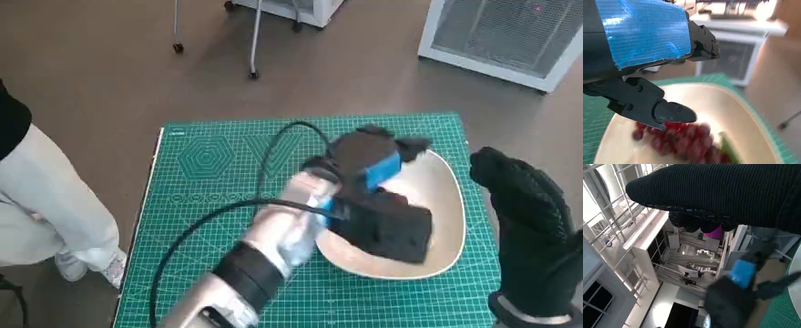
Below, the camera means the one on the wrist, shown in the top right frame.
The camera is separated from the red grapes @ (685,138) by 209 mm.
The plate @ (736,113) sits 265 mm from the camera.
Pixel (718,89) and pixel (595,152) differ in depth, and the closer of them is pixel (595,152).
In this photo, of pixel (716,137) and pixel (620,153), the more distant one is pixel (716,137).
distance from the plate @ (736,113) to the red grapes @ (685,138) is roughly 117 mm
